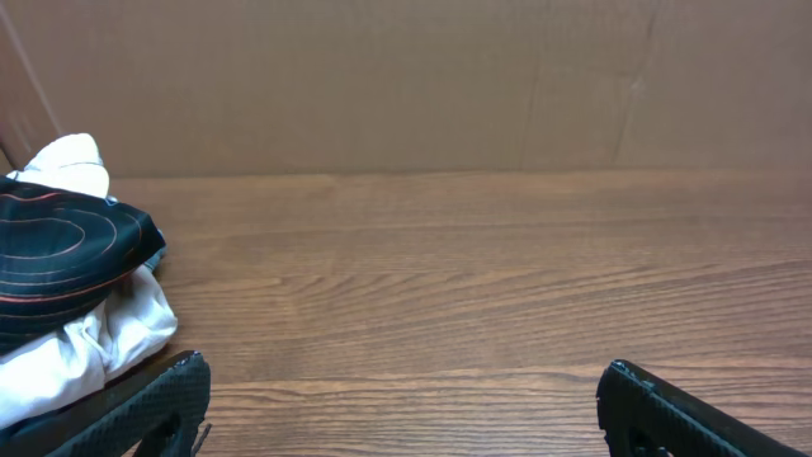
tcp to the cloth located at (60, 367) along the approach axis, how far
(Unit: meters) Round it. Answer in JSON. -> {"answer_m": 0.10}
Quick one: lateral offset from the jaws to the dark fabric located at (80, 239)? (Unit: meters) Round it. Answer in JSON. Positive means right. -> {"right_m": -0.20}
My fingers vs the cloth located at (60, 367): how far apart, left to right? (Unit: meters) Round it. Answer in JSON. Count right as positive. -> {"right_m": -0.20}
